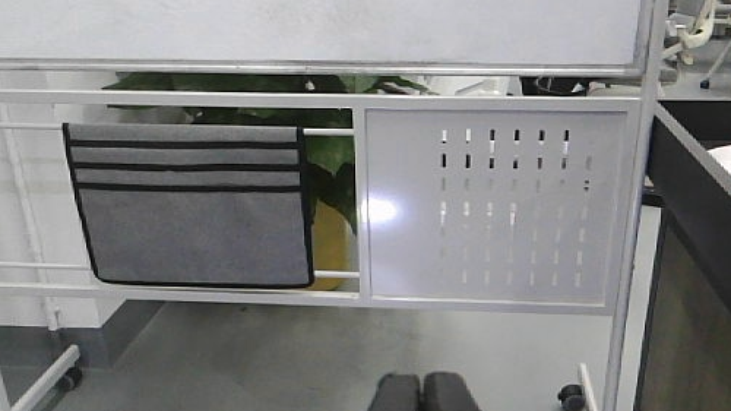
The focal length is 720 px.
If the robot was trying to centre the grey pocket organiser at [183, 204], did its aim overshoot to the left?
No.

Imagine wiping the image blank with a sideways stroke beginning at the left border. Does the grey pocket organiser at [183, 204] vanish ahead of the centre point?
Yes.

